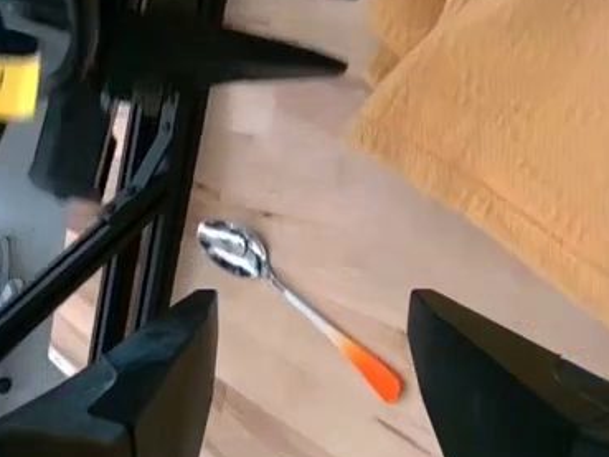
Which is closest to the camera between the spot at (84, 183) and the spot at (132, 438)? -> Between the spot at (84, 183) and the spot at (132, 438), the one more in the foreground is the spot at (132, 438).
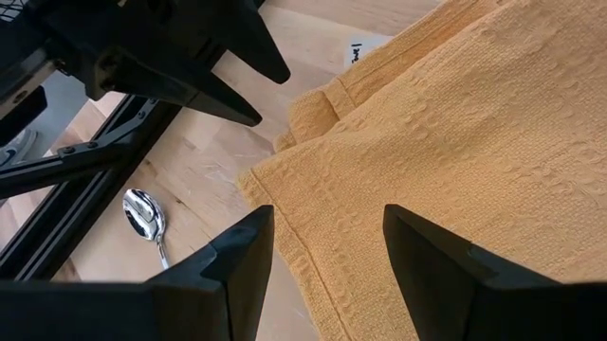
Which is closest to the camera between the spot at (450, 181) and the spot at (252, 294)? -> Between the spot at (450, 181) and the spot at (252, 294), the one more in the foreground is the spot at (252, 294).
